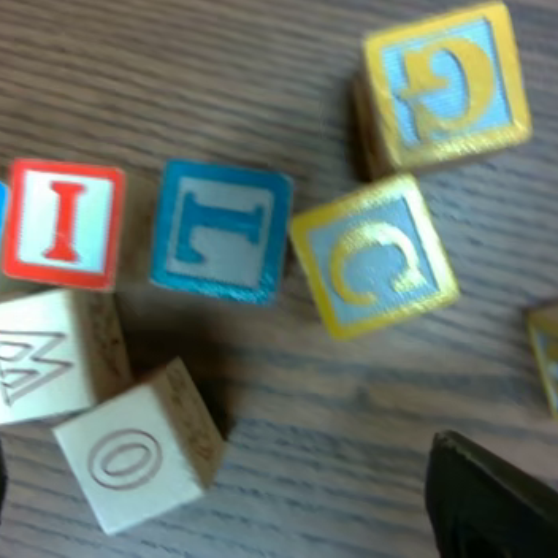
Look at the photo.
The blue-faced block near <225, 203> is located 0.06 meters from the end effector's fingertips.
